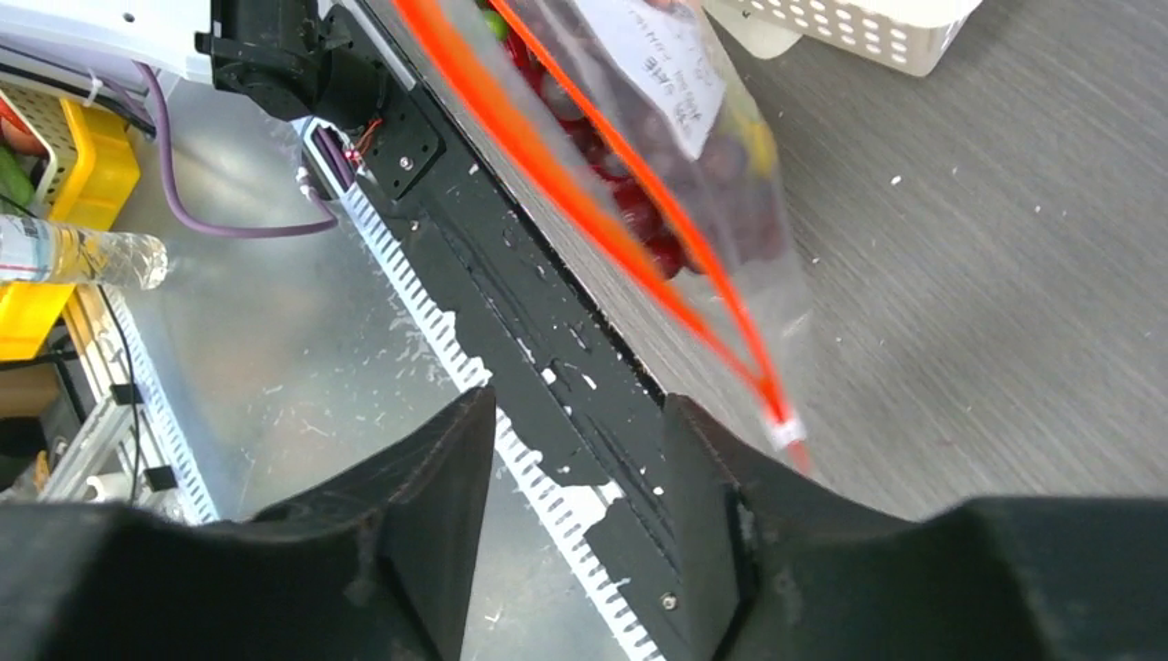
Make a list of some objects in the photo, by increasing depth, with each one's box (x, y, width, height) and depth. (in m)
clear plastic bottle: [0, 215, 169, 74], 0.561 m
yellow plastic crate: [0, 99, 140, 262], 0.658 m
white plastic basket: [0, 85, 79, 124], 0.664 m

